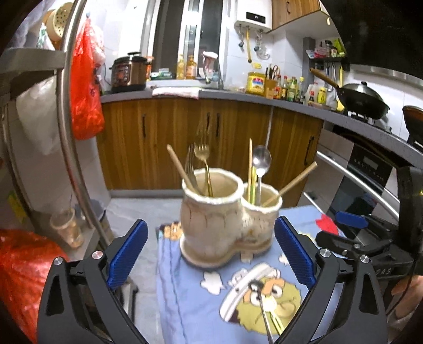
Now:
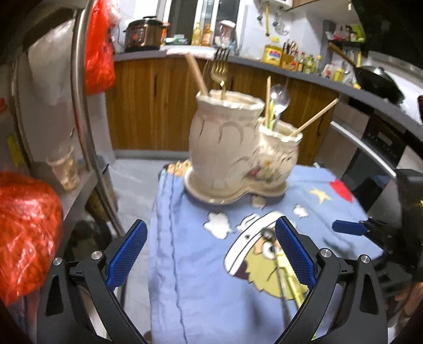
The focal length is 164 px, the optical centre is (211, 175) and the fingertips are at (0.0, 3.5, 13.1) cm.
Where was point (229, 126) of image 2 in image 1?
[213, 216]
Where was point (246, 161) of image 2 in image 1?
[231, 235]
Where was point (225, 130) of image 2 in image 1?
[210, 219]
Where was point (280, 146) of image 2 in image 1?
[261, 217]
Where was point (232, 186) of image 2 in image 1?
[221, 253]
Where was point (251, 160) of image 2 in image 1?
[236, 234]
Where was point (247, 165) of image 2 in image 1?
[233, 237]
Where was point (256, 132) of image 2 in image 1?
[238, 212]
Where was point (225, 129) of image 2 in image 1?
[210, 218]
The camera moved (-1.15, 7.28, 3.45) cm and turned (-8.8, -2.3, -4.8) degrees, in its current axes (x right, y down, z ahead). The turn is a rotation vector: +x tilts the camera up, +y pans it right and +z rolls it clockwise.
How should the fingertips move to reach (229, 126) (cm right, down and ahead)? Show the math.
In image 1: (213, 216)
Lens distortion: small
Without the rotation = (213, 216) rotated by (8.8, 2.3, 4.8) degrees = (217, 190)
Parallax in y = 190 - 126 = 64 px
Pixels from centre = 190 - 175 = 15 px
Depth = (focal length · move down - pixels from centre · move ahead) / parallax = (164 · 7.28 - 15 · 3.45) / 64 = (1193.92 - 51.75) / 64 = 1142.17 / 64 = 17.8 cm
Right of the camera ≈ 2.0 cm
Down from the camera ≈ -5.5 cm
Offset = (right, down, depth) - fingertips = (2.0, -5.5, 17.8) - (0.0, 3.5, 13.1) = (2.0, -9.0, 4.7) cm
Would the fingertips close on that exact spot? no
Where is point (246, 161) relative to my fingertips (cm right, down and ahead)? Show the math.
In image 1: (231, 235)
Lens distortion: too large to triangulate
Depth by eye ≈ 19.4 cm
Right of the camera = (x - centre x) · depth / focal length = (246 - 211) · 19.4 / 164 = 4.1 cm
Down from the camera = (y - centre y) · depth / focal length = (161 - 175) · 19.4 / 164 = -1.7 cm
Offset = (right, down, depth) - fingertips = (4.1, -1.7, 19.4) - (0.0, 3.5, 13.1) = (4.1, -5.2, 6.3) cm
Would the fingertips close on that exact spot? no
